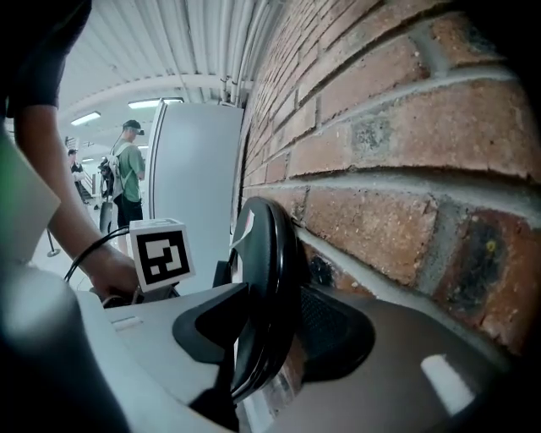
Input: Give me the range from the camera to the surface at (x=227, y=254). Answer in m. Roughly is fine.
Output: 0.81 meters
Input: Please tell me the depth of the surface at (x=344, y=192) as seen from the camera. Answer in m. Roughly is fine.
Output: 0.08 meters
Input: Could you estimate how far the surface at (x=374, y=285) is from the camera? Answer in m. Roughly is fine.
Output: 0.06 meters
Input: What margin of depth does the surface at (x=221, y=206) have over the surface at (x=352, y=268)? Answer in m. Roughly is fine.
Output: 0.66 meters
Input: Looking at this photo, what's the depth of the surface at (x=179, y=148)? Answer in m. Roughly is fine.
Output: 0.58 meters
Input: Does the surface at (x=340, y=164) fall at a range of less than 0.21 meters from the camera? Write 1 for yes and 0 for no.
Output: 1
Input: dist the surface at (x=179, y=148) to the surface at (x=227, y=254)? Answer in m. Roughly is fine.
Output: 0.71 meters
